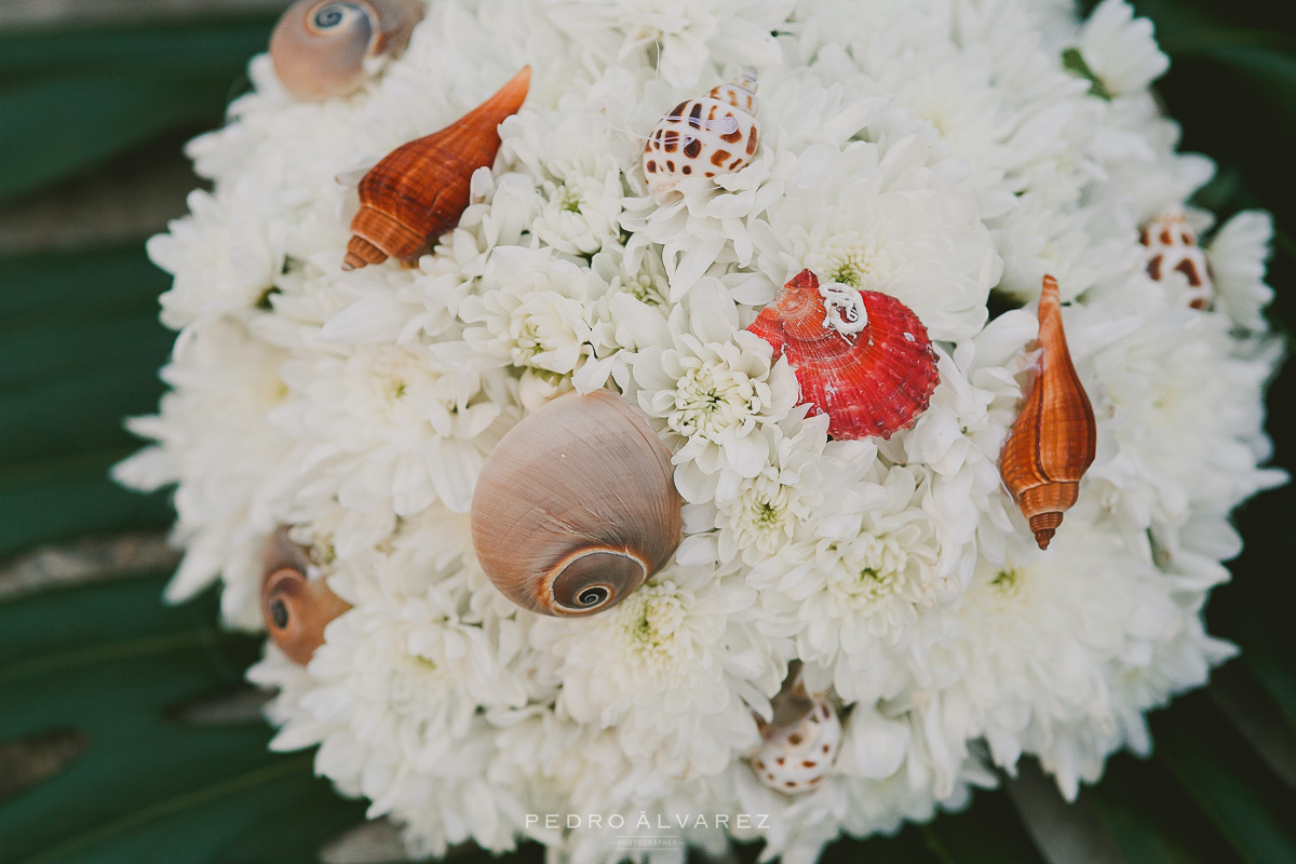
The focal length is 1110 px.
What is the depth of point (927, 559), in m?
0.281
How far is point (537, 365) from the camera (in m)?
0.280
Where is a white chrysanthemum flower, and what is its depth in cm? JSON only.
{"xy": [1044, 651], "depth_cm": 31.0}
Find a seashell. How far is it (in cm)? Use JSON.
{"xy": [1049, 432], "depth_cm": 26.4}
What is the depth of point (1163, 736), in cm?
39.4
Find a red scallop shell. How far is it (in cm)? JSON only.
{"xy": [853, 362], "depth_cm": 25.9}
